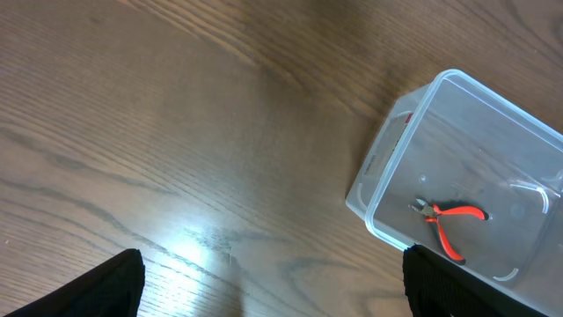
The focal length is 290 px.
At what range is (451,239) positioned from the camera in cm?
39.2

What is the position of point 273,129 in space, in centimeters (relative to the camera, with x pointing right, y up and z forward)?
(-1.3, 3.6, 35.4)

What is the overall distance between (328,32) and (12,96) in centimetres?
37.1

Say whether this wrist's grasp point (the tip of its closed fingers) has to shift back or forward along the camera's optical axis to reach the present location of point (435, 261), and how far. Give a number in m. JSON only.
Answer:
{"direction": "back", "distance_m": 0.017}

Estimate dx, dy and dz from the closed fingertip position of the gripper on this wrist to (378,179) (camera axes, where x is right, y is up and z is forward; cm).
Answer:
(9.8, 1.3, 19.5)

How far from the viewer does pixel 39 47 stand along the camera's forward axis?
316mm

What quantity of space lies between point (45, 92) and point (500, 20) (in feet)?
1.917

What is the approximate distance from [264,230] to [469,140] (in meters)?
0.304

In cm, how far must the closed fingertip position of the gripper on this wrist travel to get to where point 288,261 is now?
28.3

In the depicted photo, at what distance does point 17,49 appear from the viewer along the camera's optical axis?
313 millimetres

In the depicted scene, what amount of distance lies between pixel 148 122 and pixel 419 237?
37.7 cm

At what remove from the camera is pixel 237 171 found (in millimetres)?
350

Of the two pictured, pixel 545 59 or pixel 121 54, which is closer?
pixel 121 54

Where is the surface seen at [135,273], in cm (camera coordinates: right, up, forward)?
(-4.5, -3.5, 8.6)

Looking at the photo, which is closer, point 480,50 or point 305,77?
point 305,77

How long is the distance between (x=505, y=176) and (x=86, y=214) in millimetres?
549

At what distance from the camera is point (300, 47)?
0.355m

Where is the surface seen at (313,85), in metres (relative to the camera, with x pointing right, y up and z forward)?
(0.038, 0.091, 0.359)

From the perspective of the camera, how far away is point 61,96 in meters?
0.320

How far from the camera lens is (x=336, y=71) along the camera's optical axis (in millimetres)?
363

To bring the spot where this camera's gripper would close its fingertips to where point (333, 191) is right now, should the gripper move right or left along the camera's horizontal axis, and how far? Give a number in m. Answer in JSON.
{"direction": "right", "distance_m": 0.066}

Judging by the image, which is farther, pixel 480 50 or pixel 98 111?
pixel 480 50

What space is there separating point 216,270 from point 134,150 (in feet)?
0.575

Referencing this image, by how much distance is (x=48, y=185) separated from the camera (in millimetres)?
322

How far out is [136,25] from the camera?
1.078 ft
